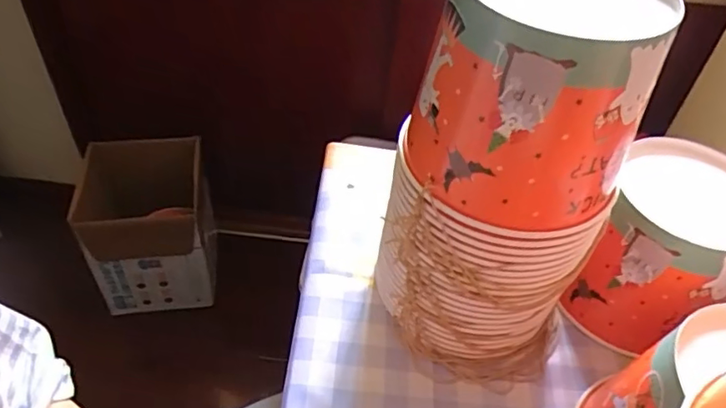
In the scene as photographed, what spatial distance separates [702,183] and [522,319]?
0.224 m

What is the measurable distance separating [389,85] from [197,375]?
84.4cm

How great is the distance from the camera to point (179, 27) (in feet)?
3.499

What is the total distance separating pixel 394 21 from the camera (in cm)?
104.5

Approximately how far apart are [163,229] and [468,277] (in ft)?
2.782

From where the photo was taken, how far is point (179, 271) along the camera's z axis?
3.910 feet

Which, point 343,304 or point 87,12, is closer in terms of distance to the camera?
point 343,304

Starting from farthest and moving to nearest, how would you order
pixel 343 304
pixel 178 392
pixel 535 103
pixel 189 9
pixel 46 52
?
pixel 178 392
pixel 46 52
pixel 189 9
pixel 343 304
pixel 535 103

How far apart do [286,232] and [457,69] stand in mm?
1141

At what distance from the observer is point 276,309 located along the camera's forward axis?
1.440 metres

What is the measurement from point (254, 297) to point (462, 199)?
1.156 m

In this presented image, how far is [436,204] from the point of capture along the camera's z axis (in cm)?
38.2

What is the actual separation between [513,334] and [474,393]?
2.34 inches

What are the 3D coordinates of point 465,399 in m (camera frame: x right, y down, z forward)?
(0.085, 0.162, 0.459)

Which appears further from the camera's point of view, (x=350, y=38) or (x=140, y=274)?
(x=140, y=274)

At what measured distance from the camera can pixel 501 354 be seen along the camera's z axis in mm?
485

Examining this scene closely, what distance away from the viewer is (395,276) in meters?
0.462

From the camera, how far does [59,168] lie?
4.140 ft

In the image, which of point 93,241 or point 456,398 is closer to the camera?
point 456,398

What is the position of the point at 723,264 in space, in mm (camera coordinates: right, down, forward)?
(276, 46, 424)

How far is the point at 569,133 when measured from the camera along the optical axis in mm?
320

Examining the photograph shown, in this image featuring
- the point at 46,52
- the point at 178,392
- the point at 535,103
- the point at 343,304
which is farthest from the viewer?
the point at 178,392

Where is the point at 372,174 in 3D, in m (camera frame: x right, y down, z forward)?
(0.011, -0.033, 0.628)
